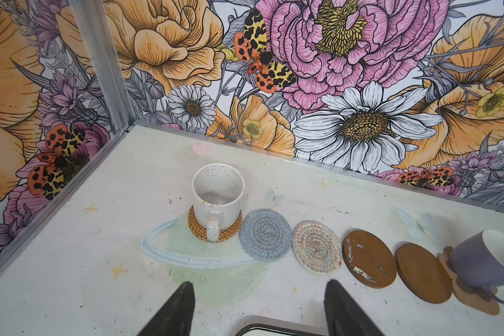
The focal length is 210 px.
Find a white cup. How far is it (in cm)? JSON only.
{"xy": [218, 182], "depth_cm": 41.1}
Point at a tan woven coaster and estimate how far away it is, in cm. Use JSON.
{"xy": [199, 231], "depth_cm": 39.4}
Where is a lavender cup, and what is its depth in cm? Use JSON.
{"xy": [489, 261], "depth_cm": 38.1}
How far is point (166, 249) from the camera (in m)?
0.368
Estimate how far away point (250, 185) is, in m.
0.498
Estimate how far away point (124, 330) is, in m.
0.288
